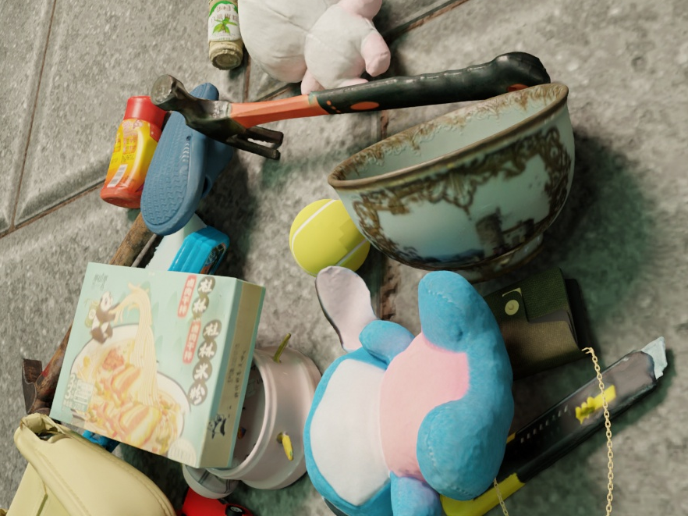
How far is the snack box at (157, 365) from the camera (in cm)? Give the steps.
Opposite edges: (182, 272), (146, 451)
Real span ≈ 15.3 cm
Span in pixels = sqrt((182 - 146)^2 + (451 - 272)^2) = 183 px
Focal length ≈ 720 px
Distance from the camera = focal length * real span / span in pixels = 720 * 15.3 / 183 = 60.2 cm
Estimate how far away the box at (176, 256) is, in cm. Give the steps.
Opposite edges: (204, 224), (83, 437)
Real span ≈ 25.2 cm
Span in pixels = sqrt((204 - 83)^2 + (437 - 224)^2) = 245 px
Distance from the camera = focal length * real span / span in pixels = 720 * 25.2 / 245 = 74.1 cm
